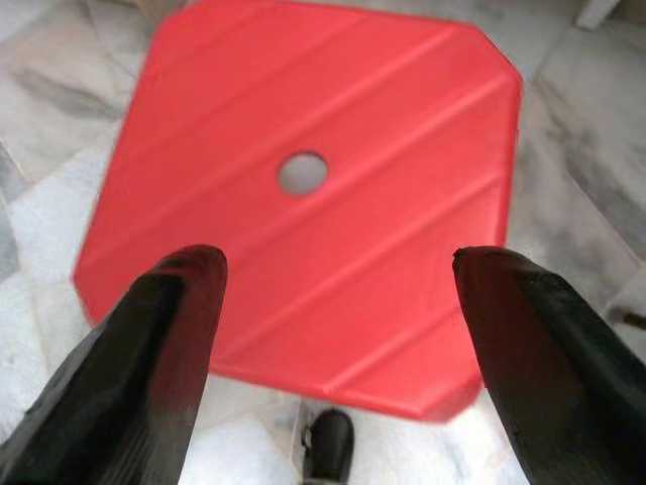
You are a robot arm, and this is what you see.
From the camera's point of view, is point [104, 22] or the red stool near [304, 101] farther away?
Point [104, 22] is further.
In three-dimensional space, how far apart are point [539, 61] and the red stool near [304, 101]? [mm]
689 mm or so.
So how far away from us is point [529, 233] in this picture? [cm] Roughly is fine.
Roughly 67 cm from the viewpoint.
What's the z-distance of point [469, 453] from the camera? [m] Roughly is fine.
It's 0.60 m away.
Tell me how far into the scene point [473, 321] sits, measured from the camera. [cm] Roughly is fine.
The depth is 9 cm.
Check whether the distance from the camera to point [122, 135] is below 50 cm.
Yep
